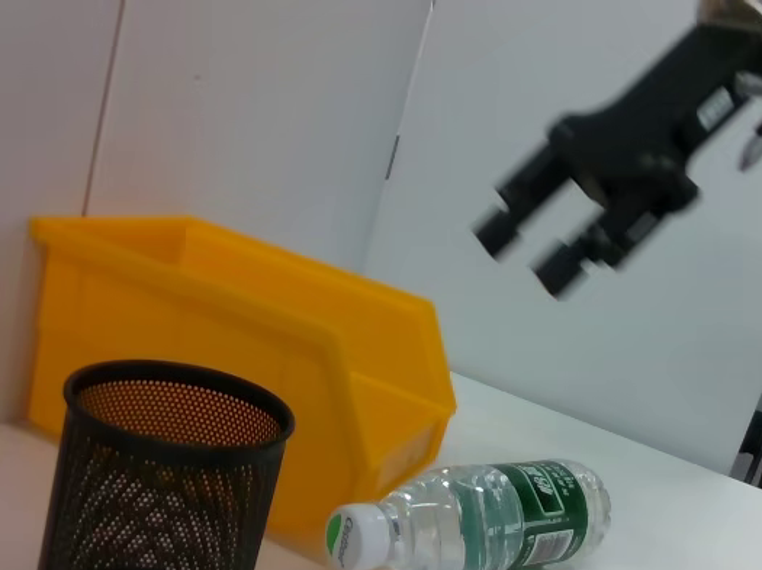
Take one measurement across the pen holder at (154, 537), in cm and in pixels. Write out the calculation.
Physical size ~ 7.6 cm
Opposite edges: (46, 516), (259, 549)
Apparent size = sqrt((259 - 46)**2 + (549 - 516)**2) = 216 px
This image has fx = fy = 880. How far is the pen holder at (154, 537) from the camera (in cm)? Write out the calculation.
Distance = focal length * physical size / apparent size = 880 * 7.6 / 216 = 31.0 cm
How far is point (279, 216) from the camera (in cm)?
70.8
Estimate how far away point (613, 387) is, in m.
0.836
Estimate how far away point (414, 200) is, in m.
0.864
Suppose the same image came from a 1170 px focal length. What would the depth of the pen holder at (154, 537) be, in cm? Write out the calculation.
Distance = focal length * physical size / apparent size = 1170 * 7.6 / 216 = 41.2 cm
